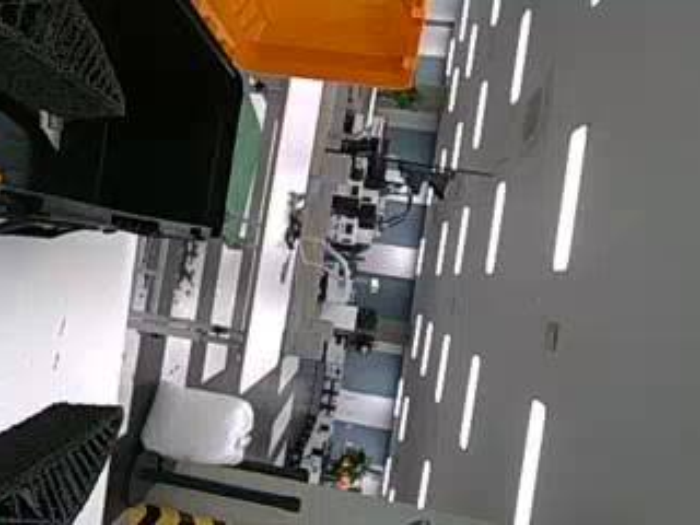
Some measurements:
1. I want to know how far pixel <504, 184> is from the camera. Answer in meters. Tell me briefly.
Roughly 6.68 metres.
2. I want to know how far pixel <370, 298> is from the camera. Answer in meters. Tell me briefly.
Roughly 13.68 metres.
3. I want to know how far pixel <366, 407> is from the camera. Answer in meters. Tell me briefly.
Roughly 12.92 metres.
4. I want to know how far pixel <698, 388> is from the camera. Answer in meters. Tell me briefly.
Roughly 2.46 metres.
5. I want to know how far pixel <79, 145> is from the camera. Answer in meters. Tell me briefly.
Roughly 0.46 metres.
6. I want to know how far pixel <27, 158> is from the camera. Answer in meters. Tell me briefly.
Roughly 0.39 metres.
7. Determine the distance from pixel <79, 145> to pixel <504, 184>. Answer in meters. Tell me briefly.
Roughly 6.71 metres in a straight line.
